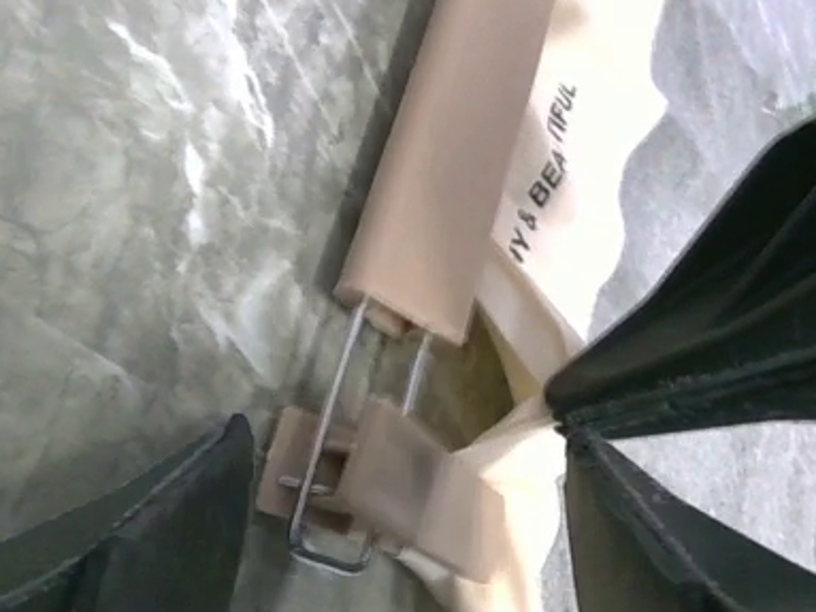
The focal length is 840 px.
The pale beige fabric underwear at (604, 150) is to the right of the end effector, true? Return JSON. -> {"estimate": true}
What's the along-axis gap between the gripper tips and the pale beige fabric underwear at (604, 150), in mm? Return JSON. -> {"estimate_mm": 141}
